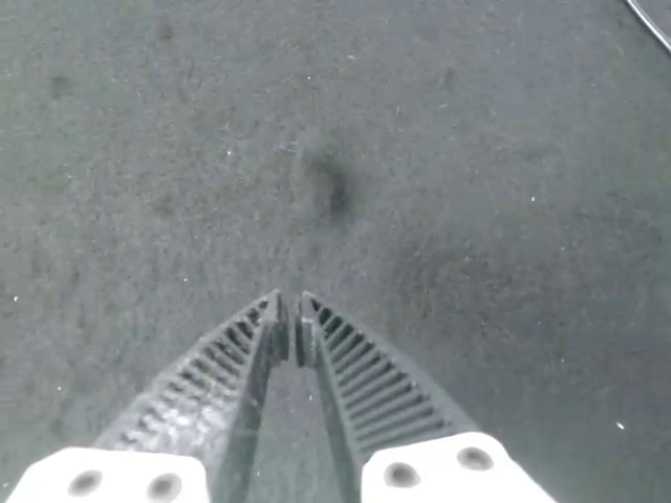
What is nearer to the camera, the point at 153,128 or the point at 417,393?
the point at 417,393

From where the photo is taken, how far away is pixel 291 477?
16.6cm

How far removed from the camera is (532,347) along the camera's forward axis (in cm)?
16.5

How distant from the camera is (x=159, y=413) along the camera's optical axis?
87 mm

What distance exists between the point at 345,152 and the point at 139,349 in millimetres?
113

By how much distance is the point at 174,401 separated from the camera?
0.295 ft

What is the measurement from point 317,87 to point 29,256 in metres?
0.143

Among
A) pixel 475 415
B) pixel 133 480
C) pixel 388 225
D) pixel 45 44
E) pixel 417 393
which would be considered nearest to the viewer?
pixel 133 480

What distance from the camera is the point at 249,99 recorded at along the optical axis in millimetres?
210

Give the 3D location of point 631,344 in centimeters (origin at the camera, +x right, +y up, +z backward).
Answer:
(10.1, -3.3, -16.0)

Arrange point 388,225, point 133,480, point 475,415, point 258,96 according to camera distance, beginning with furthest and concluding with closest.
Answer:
point 258,96
point 388,225
point 475,415
point 133,480

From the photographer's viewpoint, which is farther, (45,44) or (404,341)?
(45,44)

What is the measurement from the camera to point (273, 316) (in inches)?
4.74

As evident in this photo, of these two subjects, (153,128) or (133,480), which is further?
(153,128)

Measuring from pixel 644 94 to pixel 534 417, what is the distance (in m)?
0.128

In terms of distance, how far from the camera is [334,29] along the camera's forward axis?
212 millimetres

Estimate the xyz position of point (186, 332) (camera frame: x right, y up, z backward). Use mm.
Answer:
(-56, -34, -185)

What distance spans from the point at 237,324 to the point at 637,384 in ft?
0.435

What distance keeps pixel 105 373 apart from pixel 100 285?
36mm

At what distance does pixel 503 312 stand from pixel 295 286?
3.03 inches

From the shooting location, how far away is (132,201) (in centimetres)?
20.5

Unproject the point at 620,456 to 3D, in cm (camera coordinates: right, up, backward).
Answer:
(9.3, -6.8, -15.2)

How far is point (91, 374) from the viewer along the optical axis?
0.612 feet
